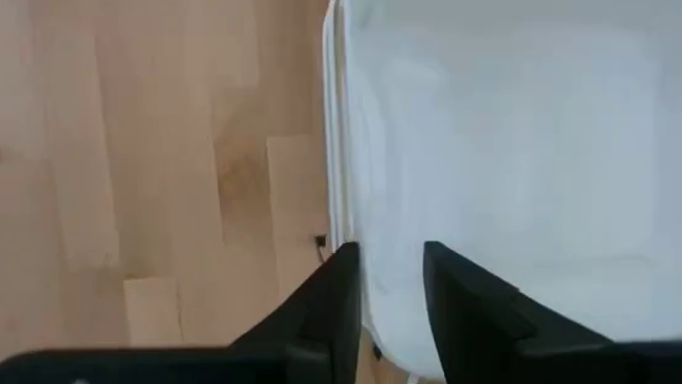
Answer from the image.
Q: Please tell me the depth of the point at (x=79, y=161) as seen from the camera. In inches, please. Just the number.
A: 14.2
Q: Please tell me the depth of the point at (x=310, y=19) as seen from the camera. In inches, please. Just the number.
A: 14.8
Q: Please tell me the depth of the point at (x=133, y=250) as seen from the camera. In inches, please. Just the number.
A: 14.6
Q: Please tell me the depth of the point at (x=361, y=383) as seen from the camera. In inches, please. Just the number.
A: 13.8
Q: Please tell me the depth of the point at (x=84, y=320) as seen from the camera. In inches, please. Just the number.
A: 14.6
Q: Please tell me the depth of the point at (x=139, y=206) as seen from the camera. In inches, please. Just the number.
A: 14.5
